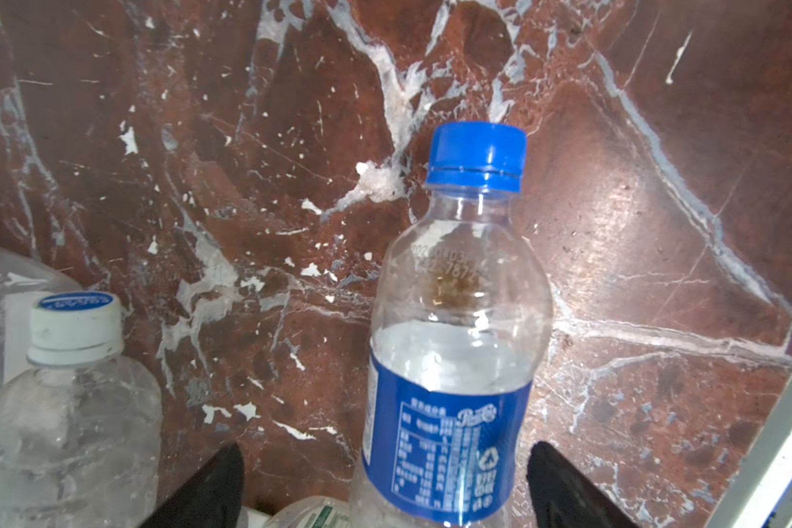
### To make more packing room between the gripper and the white cap located at (73, 319), which direction should the white cap located at (73, 319) be pushed, as seen from the camera, right or left? Answer in JSON.
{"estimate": "left"}

### If the white cap located at (73, 319) tows the bottle located at (462, 311) behind it, which way is the pair heading in the image, right or left? Answer in JSON.
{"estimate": "left"}

